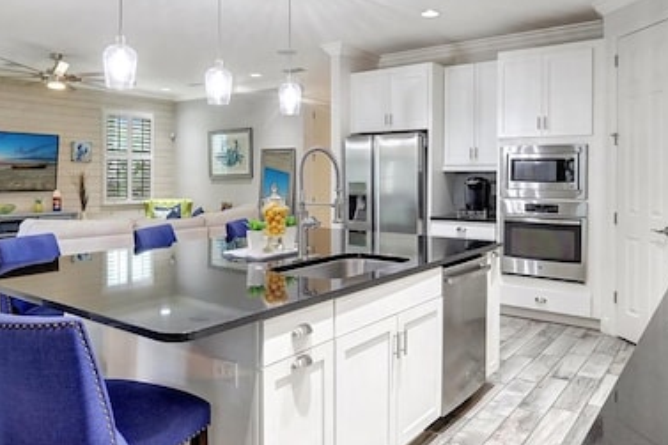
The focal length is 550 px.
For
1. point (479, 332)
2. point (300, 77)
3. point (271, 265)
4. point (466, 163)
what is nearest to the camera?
point (271, 265)

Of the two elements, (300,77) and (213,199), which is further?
(213,199)

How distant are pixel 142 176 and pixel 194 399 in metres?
7.95

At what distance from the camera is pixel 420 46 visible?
556cm

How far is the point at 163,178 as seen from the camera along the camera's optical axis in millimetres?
9374

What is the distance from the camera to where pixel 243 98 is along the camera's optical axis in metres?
8.61

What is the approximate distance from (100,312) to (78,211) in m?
7.16

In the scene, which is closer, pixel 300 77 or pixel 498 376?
pixel 498 376

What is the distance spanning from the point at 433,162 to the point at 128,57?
322cm

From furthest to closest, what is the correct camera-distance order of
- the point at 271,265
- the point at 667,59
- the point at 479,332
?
the point at 667,59 > the point at 479,332 > the point at 271,265

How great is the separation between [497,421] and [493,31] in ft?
11.5

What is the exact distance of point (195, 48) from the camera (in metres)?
5.67

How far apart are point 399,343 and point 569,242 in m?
2.75

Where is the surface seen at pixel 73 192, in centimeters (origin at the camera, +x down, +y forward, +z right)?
(-46, 802, -382)

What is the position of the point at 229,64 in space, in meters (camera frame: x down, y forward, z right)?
(-1.93, 6.51, -1.27)

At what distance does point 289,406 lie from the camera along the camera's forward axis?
173 centimetres

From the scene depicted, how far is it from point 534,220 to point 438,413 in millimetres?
2504

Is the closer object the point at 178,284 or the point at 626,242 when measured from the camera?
the point at 178,284

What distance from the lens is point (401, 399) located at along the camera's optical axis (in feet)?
7.69

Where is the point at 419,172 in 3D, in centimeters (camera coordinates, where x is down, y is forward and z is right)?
(-49, 520, 82)

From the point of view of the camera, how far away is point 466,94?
17.0ft

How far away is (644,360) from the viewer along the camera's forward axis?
3.72 ft

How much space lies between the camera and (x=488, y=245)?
3.03 meters
